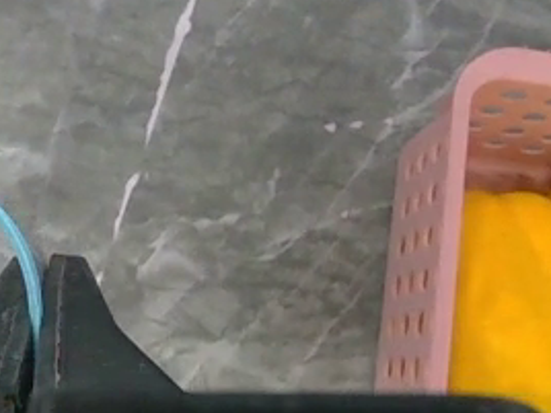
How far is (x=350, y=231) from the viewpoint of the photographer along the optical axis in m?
0.369

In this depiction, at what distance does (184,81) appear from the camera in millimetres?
364

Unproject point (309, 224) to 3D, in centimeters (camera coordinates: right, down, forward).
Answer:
(1.1, 0.7, 36.5)

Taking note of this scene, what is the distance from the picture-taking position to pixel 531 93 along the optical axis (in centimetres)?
31.0

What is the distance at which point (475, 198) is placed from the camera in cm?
33.2

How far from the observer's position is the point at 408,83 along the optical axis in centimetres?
38.3

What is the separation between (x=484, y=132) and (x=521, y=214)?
0.035 metres

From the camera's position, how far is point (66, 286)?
0.394ft

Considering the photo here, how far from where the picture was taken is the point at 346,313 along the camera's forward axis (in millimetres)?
363

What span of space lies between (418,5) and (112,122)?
13.8 centimetres

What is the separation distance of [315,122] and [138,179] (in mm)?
76

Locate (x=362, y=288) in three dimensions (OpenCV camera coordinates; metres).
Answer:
(0.032, 0.032, 0.366)

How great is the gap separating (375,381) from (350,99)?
0.112 meters

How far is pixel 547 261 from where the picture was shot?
1.060 ft

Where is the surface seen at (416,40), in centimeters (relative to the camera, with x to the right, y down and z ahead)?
(5.6, -6.9, 38.7)

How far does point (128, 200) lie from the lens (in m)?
0.352

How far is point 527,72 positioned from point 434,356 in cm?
9.4
